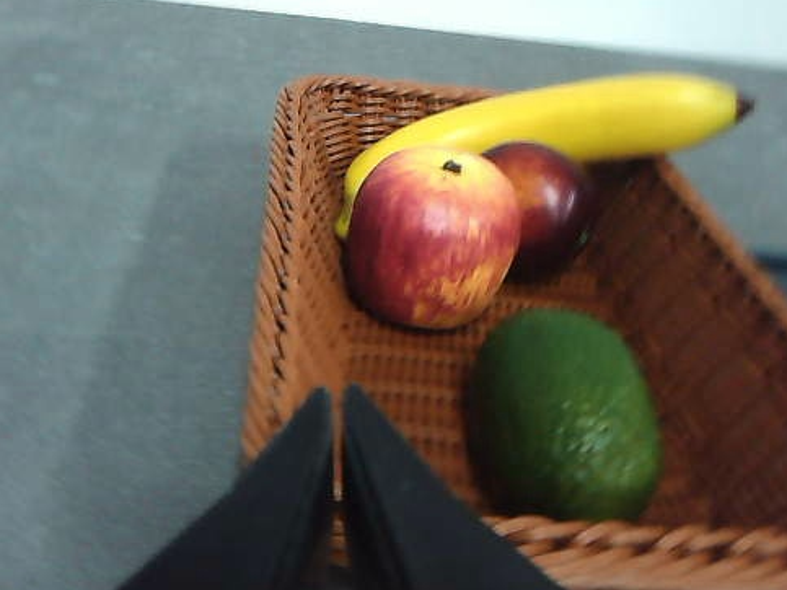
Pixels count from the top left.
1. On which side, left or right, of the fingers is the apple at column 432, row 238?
right
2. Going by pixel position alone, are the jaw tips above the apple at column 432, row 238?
no
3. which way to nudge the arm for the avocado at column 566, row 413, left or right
right
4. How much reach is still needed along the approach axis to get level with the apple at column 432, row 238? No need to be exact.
approximately 16 cm
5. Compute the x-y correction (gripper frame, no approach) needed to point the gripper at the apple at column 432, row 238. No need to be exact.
3 cm right, 3 cm down
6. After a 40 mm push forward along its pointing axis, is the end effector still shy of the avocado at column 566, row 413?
yes
